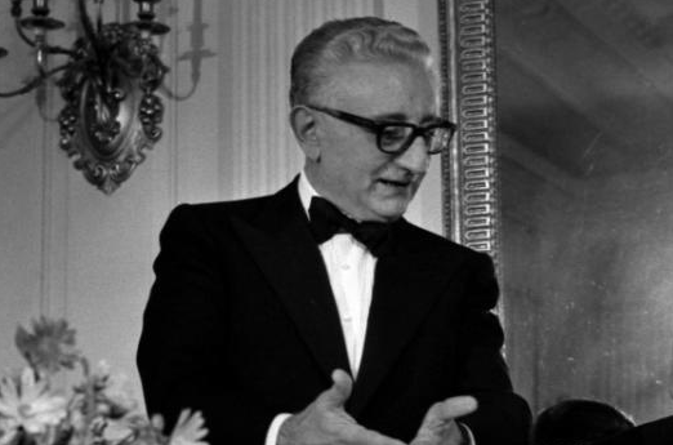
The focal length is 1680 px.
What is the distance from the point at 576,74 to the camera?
170 inches

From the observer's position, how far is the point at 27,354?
1.74m

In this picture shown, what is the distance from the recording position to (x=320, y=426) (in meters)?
2.34

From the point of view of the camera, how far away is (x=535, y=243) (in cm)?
431

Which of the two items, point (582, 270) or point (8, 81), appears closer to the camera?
point (582, 270)

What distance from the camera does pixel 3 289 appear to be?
202 inches

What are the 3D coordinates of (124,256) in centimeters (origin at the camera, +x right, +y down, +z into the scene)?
(-62, 10, 491)

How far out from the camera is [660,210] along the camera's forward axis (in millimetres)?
4200

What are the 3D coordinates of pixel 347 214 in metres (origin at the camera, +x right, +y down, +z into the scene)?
(0.02, -0.01, 2.82)

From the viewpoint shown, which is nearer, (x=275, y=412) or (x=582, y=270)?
(x=275, y=412)

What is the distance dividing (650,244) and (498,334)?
144 centimetres

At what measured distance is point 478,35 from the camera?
4429 millimetres

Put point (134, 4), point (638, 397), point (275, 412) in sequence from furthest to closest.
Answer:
point (134, 4) > point (638, 397) > point (275, 412)

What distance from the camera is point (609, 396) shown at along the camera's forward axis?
4.18m

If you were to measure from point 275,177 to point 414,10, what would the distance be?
0.60 meters

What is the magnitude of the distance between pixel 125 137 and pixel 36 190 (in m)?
0.36

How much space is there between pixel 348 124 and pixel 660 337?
1.69 m

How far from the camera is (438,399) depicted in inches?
109

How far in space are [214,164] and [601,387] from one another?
1327mm

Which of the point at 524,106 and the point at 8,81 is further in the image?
the point at 8,81

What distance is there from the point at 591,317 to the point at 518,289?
21 centimetres

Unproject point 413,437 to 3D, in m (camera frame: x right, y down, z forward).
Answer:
(0.12, 0.35, 2.70)

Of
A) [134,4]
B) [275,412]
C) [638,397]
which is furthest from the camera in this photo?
[134,4]
